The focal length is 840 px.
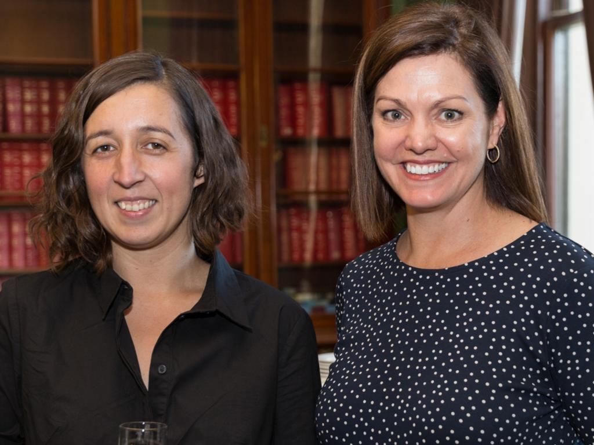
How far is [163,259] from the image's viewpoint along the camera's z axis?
1.84 metres

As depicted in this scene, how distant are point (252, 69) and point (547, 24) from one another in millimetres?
1459

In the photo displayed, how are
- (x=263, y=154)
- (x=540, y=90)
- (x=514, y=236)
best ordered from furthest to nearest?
1. (x=263, y=154)
2. (x=540, y=90)
3. (x=514, y=236)

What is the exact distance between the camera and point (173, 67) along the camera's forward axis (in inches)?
72.9

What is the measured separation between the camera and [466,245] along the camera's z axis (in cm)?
173

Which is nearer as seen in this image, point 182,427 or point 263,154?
point 182,427

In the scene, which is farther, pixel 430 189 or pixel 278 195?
pixel 278 195

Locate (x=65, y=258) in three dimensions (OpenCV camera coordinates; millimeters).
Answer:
(-523, 82, 1894)

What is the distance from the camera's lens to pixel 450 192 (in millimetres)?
1664

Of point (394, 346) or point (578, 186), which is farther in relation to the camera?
point (578, 186)

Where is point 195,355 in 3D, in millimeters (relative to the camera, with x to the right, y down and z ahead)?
(-212, 278, 1749)

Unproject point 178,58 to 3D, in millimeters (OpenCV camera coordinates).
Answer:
(-592, -822, 4195)

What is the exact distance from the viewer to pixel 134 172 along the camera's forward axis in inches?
66.5

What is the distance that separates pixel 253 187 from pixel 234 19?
86 cm

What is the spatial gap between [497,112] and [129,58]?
0.80 meters

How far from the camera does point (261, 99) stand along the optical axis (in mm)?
4234

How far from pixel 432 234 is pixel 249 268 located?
2520 millimetres

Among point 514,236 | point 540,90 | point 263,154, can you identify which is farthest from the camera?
point 263,154

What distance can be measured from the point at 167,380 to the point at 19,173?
2.67 metres

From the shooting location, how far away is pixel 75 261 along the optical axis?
189 centimetres

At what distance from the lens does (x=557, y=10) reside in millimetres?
3684

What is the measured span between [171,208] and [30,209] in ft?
8.34

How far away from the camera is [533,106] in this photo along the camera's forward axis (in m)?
3.50
